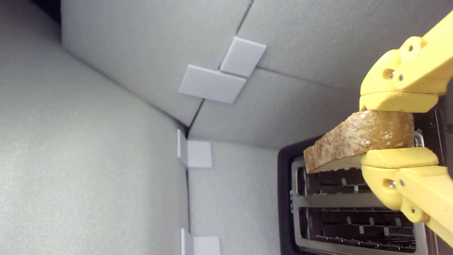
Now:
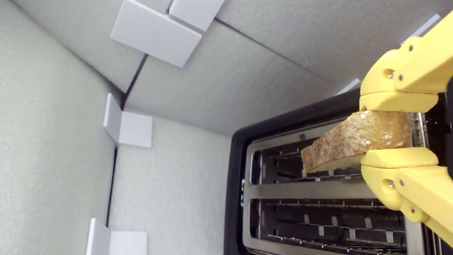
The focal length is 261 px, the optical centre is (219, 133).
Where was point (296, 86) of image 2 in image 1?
[331, 103]
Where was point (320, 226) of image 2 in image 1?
[360, 226]
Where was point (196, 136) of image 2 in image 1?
[246, 153]
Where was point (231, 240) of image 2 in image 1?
[286, 241]
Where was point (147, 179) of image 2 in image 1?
[212, 194]
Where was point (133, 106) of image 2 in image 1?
[195, 135]
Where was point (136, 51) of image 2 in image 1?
[196, 97]
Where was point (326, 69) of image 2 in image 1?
[357, 87]
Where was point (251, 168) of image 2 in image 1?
[296, 181]
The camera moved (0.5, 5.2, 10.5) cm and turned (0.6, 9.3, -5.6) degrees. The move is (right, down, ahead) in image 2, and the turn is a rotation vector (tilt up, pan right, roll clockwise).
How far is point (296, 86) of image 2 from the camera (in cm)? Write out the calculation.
In image 1: (331, 103)
Lens distortion: small
With the camera's turn undone = (331, 103) rotated by (-0.6, -9.3, 5.6) degrees = (286, 116)
Parallax in y = 116 - 86 = 30 px
Pixels from centre = 116 - 133 = -17 px
Depth = (focal length × move down - pixels from centre × move ahead) / parallax = (261 × 5.2 - (-17) × 10.5) / 30 = (1357.2 - (-178.5)) / 30 = 1535.7 / 30 = 51.2 cm
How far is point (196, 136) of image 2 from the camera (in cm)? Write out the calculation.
In image 1: (246, 153)
Lens distortion: small
With the camera's turn undone = (246, 153) rotated by (-0.6, -9.3, 5.6) degrees = (201, 156)
Parallax in y = 156 - 136 = 20 px
Pixels from centre = 156 - 133 = 23 px
Depth = (focal length × move down - pixels from centre × move ahead) / parallax = (261 × 5.2 - 23 × 10.5) / 20 = (1357.2 - 241.5) / 20 = 1115.7 / 20 = 55.8 cm
